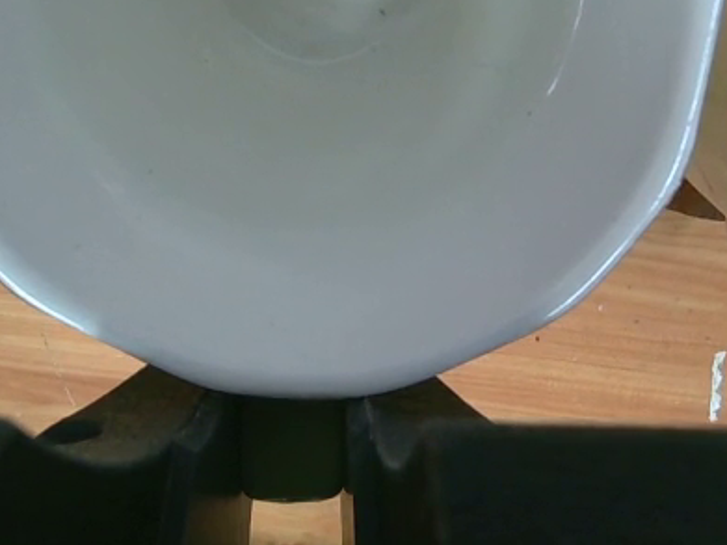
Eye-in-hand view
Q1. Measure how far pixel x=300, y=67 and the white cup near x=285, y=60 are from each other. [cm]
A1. 0.3 cm

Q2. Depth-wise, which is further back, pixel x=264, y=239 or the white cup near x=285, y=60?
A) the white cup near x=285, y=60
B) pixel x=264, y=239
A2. A

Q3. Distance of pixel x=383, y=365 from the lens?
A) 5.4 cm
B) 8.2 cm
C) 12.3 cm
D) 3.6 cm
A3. B

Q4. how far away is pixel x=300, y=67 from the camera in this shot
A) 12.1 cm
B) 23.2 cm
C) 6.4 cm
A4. A

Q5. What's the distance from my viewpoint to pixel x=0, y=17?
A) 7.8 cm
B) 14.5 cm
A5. A

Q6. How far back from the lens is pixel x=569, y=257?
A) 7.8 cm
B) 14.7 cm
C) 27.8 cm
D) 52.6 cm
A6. A

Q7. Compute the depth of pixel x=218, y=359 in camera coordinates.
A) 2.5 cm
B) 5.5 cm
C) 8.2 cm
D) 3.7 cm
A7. C

